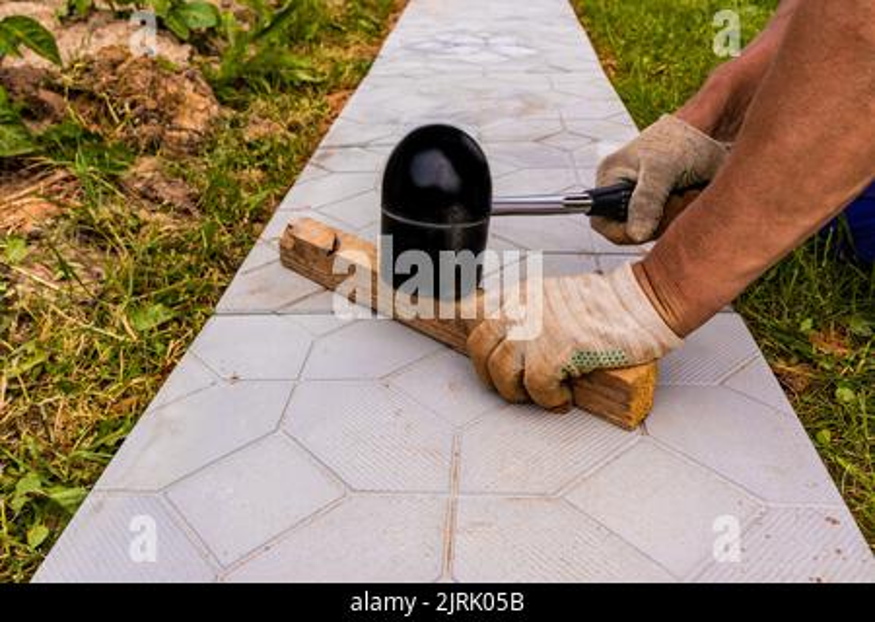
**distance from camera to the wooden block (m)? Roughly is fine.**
0.99 m

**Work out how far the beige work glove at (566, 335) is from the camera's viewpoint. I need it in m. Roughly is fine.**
0.81 m

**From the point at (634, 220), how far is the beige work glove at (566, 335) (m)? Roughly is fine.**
0.16 m

